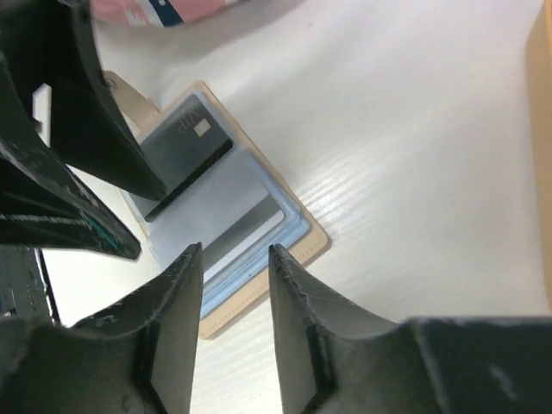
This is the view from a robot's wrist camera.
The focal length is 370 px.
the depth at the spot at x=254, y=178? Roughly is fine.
approx. 0.25 meters
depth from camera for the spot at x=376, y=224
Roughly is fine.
approx. 0.22 meters
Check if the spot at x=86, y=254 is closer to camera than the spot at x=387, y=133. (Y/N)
N
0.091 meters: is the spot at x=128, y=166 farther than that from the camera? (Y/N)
Y
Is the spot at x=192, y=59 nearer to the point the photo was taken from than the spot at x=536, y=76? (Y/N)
N
